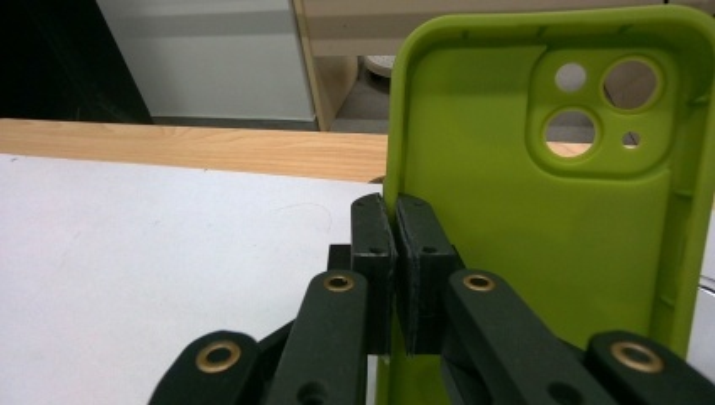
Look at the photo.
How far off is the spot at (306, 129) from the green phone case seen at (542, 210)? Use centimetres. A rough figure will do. 145 centimetres
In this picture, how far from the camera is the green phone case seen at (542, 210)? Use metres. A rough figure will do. 0.11 metres
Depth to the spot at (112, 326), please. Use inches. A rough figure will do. 8 inches
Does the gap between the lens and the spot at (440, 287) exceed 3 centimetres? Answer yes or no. yes
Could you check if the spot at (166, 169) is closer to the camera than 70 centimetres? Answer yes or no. yes
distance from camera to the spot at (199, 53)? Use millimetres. 1376 millimetres
